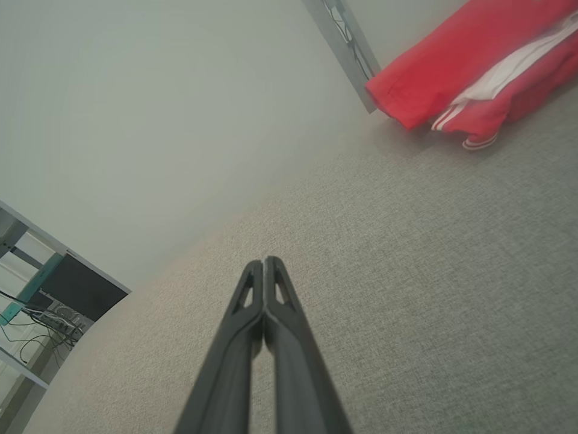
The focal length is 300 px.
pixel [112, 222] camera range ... 86.6 centimetres
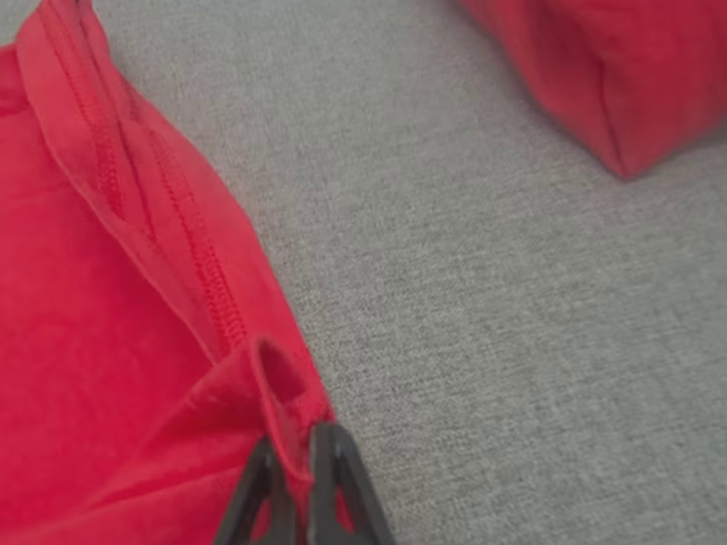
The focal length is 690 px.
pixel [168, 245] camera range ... 16.6 centimetres
